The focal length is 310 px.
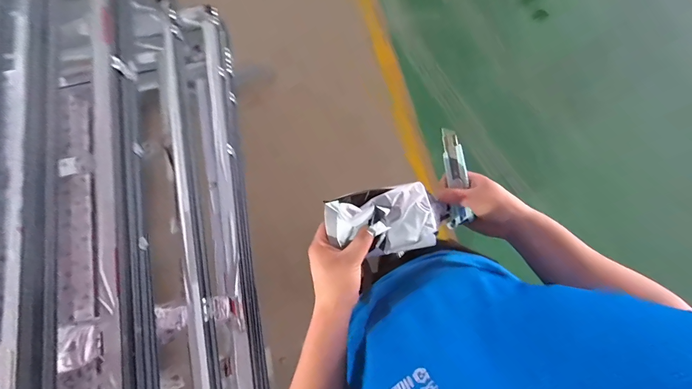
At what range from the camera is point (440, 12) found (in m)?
1.84

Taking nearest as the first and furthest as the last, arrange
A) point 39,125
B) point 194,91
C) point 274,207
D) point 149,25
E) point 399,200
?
point 399,200
point 39,125
point 149,25
point 194,91
point 274,207

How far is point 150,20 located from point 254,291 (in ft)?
3.62

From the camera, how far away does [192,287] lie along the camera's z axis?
925 mm

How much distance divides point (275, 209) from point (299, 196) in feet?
0.54

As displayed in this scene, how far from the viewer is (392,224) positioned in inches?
16.31

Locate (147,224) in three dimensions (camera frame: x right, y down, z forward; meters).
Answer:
(-0.908, 0.137, 1.402)

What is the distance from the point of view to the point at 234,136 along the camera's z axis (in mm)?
1277

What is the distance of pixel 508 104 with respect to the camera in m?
1.83

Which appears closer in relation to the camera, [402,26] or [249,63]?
[249,63]

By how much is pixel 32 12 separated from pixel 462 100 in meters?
1.85

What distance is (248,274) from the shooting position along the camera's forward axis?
1.14 metres

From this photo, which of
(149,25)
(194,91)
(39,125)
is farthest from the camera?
(194,91)

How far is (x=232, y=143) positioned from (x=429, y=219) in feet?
3.37

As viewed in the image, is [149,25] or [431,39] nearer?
[149,25]

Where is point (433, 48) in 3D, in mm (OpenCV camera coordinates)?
(552, -923, 1939)

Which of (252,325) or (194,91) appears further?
(194,91)

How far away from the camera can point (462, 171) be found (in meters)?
0.47

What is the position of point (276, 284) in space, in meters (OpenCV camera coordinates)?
(-0.403, 0.518, 1.768)

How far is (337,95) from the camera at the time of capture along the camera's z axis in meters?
1.62

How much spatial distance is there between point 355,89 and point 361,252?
4.430 feet

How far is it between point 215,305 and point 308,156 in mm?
963

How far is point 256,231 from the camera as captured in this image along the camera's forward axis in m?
1.79
